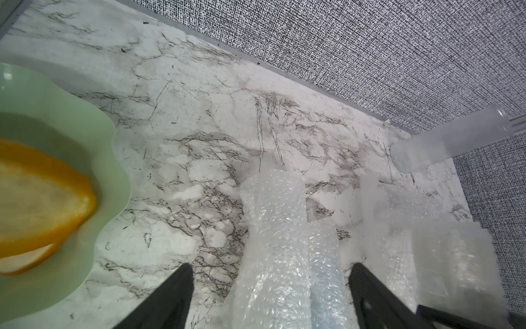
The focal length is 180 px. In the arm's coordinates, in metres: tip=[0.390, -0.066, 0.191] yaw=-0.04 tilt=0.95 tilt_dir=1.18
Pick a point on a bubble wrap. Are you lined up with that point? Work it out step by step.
Bubble wrap: at (329, 304)
Spot straight below the gripper: (210, 258)
Offset right in the image: about 0.146 m
Offset up in the image: about -0.050 m
Image right, in the arm's axes = (cos(yaw), sin(yaw)) = (cos(-0.04), sin(-0.04)) = (0.999, -0.040)
Image up, in the arm's axes = (-sin(yaw), cos(yaw)) = (0.040, 0.999)
Move = offset right * image right + offset up * image up = 0.146 * (0.999, -0.040) + (-0.050) * (0.040, 0.999) = (0.144, -0.056) m
Target = tip + move = (0.390, -0.066) + (0.144, -0.056) = (0.534, -0.122) m
Length of the move = sqrt(0.144^2 + (-0.056)^2) = 0.155 m
Lined up (within 0.02 m)? 0.155 >= 0.02, so no
